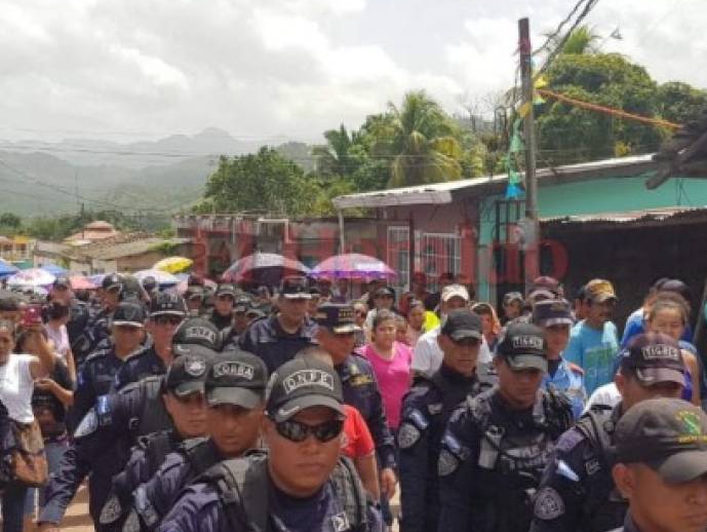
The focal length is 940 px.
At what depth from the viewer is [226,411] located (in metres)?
3.12

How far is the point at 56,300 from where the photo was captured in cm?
945

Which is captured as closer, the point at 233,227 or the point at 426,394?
the point at 426,394

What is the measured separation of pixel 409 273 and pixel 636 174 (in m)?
6.56

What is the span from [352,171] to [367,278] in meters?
26.2

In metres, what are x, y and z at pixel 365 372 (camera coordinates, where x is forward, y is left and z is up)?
(5.65, -0.07, -0.64)

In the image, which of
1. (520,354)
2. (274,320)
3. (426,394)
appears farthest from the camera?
(274,320)

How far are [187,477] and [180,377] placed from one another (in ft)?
2.40

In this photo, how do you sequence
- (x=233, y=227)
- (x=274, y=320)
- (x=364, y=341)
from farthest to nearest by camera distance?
(x=233, y=227)
(x=364, y=341)
(x=274, y=320)

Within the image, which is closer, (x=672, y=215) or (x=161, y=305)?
(x=161, y=305)

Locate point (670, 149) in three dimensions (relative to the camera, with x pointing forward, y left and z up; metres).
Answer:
(8.15, -2.79, 1.03)

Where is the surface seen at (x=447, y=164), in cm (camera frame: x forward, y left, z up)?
(3303, -335, 358)

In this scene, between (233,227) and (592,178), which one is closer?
(592,178)

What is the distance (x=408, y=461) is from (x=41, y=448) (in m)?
2.93

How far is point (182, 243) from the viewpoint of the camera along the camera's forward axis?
39.8 meters

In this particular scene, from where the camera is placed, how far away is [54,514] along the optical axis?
416cm

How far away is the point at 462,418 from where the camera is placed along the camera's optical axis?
4.07 meters

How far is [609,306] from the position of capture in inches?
245

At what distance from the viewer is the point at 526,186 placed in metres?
13.2

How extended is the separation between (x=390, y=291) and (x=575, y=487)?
751 cm

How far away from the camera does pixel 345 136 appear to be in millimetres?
42693

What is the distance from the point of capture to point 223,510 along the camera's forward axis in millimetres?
2454

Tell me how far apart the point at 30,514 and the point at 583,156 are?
26810 mm
